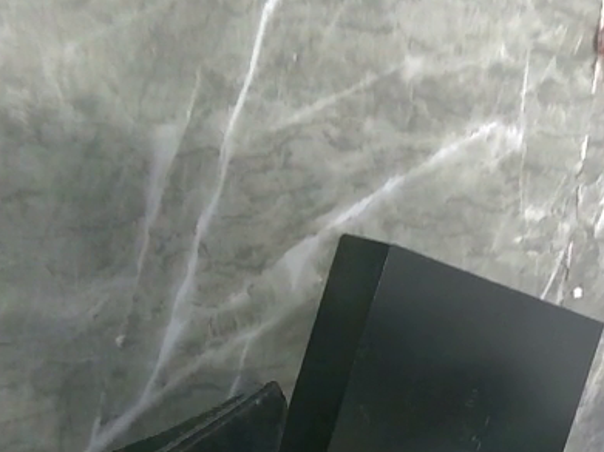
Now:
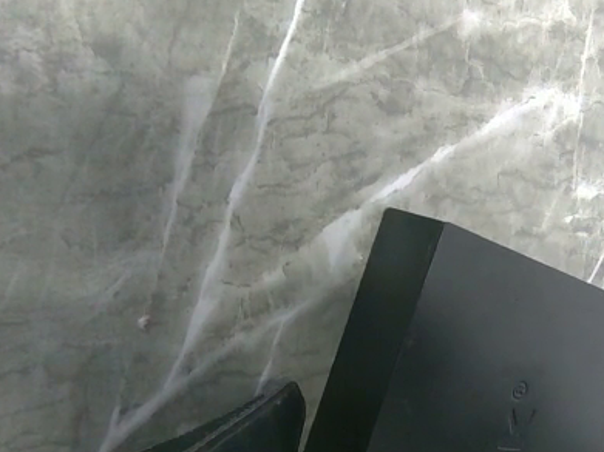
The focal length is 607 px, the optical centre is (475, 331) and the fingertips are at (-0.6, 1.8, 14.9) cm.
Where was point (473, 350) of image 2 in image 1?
[425, 362]
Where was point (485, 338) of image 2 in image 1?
[436, 350]
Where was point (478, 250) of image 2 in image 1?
[425, 271]
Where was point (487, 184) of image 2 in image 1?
[437, 210]
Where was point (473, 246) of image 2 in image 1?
[420, 267]
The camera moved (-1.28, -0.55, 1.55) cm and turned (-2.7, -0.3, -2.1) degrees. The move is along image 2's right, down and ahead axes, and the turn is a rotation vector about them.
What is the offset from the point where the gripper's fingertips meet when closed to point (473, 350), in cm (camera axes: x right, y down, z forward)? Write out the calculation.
Same point in image 1: (425, 362)
Lens distortion: small
Without the rotation = (425, 362) rotated by (2.7, 0.3, 2.1) degrees = (428, 332)
Parallax in x = 428 - 473 = -45 px
Pixels from centre = 428 - 475 = -47 px
Depth = (focal length * move right - pixels from centre * move ahead) / parallax = (607 * (-1.28) - (-47) * 1.55) / (-45) = (-776.96 - (-72.85)) / (-45) = -704.11 / (-45) = 15.6 cm
Right of the camera = (x - centre x) * depth / focal length = (473 - 475) * 15.6 / 607 = -0.1 cm
Down from the camera = (y - centre y) * depth / focal length = (350 - 331) * 15.6 / 607 = 0.5 cm
From the fingertips = (right, down, depth) - fingertips = (-0.1, 0.5, 15.6) - (-0.6, 1.8, 14.9) = (0.5, -1.3, 0.7) cm
If I closed now, would that point be between the fingertips? maybe
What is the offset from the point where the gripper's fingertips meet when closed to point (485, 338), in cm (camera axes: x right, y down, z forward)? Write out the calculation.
Same point in image 1: (436, 350)
Lens distortion: small
Without the rotation = (436, 350) rotated by (2.7, 0.3, 2.1) degrees = (439, 320)
Parallax in x = 439 - 485 = -46 px
Pixels from centre = 439 - 475 = -36 px
Depth = (focal length * move right - pixels from centre * move ahead) / parallax = (607 * (-1.28) - (-36) * 1.55) / (-46) = (-776.96 - (-55.8)) / (-46) = -721.16 / (-46) = 15.7 cm
Right of the camera = (x - centre x) * depth / focal length = (485 - 475) * 15.7 / 607 = 0.3 cm
Down from the camera = (y - centre y) * depth / focal length = (338 - 331) * 15.7 / 607 = 0.2 cm
From the fingertips = (right, down, depth) - fingertips = (0.3, 0.2, 15.7) - (-0.6, 1.8, 14.9) = (0.9, -1.6, 0.8) cm
If I closed now, would that point be between the fingertips? no
